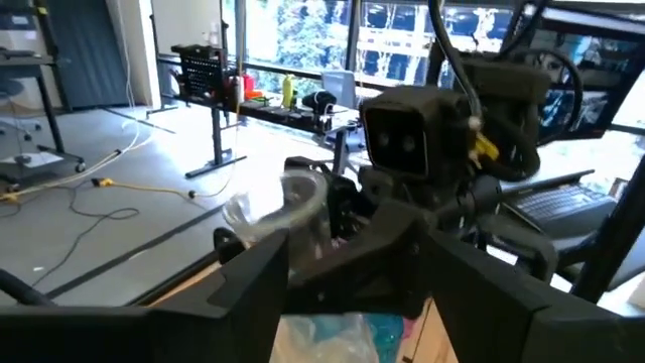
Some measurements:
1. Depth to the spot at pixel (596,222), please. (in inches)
37.9 in.
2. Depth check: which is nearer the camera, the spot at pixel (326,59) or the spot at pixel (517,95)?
The spot at pixel (517,95).
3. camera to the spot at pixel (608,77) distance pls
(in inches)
37.4 in.
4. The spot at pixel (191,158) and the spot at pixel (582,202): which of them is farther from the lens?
The spot at pixel (191,158).
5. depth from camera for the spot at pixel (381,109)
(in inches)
7.6 in.
